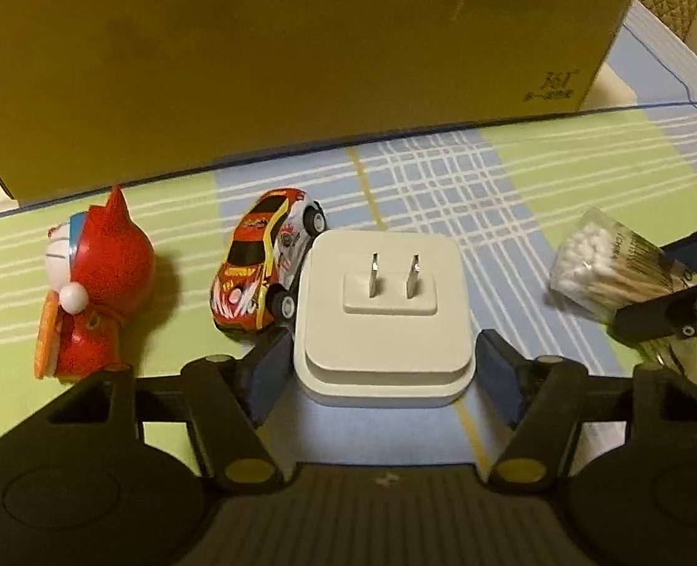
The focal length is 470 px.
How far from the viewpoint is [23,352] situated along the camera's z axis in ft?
0.538

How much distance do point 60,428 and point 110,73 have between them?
142mm

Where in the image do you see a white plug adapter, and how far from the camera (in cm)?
(382, 318), 14.9 cm

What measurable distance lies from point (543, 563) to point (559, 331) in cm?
15.6

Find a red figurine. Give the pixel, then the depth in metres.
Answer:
(96,284), 0.142 metres

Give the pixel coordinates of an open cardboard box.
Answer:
(276, 38)

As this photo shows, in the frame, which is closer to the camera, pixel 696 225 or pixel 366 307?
pixel 366 307

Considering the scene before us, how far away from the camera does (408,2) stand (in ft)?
0.523

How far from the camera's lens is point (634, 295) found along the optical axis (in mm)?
166

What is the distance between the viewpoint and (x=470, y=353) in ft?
0.473

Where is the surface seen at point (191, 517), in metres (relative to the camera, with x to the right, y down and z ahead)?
(-0.021, 0.032, 0.054)

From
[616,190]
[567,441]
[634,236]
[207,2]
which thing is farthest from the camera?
[616,190]

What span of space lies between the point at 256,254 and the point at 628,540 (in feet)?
0.478

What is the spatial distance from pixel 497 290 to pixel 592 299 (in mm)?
42

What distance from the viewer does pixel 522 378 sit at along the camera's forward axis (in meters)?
0.109

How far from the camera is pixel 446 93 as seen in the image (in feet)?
0.703

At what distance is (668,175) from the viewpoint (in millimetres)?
238

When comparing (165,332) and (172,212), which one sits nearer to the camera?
(165,332)

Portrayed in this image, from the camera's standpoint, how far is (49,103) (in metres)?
0.153

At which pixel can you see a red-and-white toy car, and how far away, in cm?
(269,278), 16.0 cm

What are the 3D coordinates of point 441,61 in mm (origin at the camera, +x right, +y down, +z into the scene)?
(42, -101, 194)
